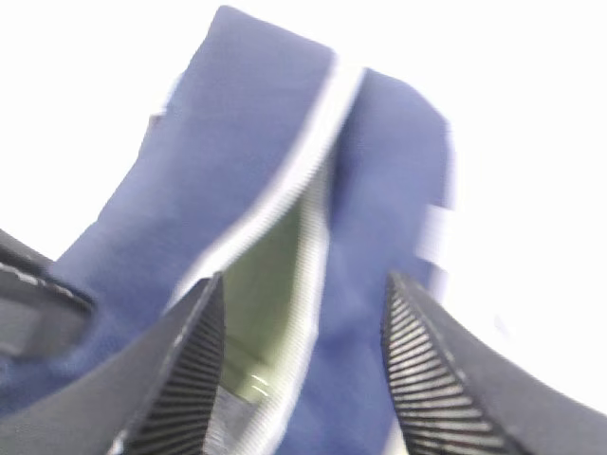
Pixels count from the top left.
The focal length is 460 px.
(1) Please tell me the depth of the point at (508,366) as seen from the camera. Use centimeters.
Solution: 7.9cm
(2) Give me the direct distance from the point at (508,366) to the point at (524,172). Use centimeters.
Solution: 27.0cm
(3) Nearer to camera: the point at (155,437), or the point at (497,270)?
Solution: the point at (155,437)
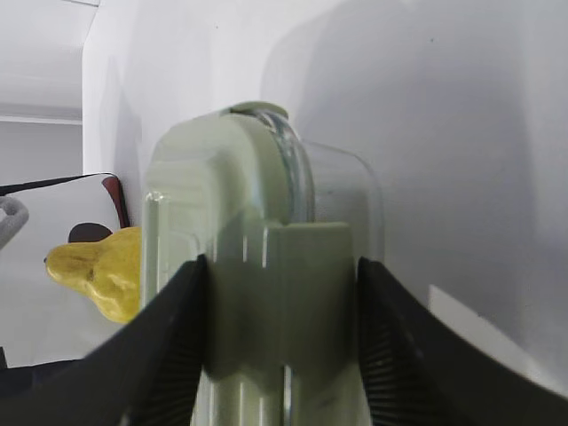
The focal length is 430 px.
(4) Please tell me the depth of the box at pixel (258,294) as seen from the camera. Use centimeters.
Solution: 9.5cm
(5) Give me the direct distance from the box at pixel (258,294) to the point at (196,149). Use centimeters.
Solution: 4.7cm
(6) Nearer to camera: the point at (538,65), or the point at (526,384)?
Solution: the point at (526,384)
